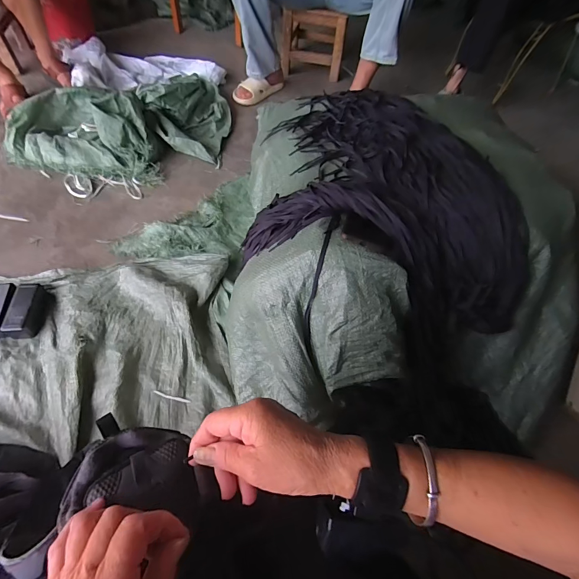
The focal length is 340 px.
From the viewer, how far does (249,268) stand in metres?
0.680

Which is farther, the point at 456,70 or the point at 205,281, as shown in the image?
the point at 456,70

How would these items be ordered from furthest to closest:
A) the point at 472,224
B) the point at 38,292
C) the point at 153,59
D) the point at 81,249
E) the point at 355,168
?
the point at 153,59 → the point at 81,249 → the point at 38,292 → the point at 355,168 → the point at 472,224

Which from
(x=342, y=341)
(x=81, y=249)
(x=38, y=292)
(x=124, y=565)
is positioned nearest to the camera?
(x=124, y=565)

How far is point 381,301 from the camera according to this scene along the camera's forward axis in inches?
22.92

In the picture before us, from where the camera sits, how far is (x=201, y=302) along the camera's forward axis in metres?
0.903

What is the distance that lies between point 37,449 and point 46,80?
1634mm

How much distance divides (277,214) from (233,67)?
1.472 meters

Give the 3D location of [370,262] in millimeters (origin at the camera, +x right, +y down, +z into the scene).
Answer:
(138, -47, 579)

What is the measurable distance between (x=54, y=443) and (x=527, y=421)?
104.4 centimetres

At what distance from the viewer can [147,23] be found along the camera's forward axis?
80.38 inches

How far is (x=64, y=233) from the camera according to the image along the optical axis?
104.7cm

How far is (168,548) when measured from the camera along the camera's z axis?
23.7 centimetres

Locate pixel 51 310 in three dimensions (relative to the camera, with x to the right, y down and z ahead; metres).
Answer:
(-0.625, 0.055, 0.894)

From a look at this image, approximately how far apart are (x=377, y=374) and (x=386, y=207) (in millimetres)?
299

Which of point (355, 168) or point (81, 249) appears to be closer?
point (355, 168)

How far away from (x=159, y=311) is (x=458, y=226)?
736 millimetres

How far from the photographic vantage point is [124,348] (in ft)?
2.728

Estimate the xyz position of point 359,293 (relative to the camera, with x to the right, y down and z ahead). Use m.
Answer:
(0.117, 0.006, 0.571)

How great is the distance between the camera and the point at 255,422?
26.8cm

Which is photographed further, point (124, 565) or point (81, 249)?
point (81, 249)

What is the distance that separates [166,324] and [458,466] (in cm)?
76.9

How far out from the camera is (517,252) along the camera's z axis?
25.86 inches
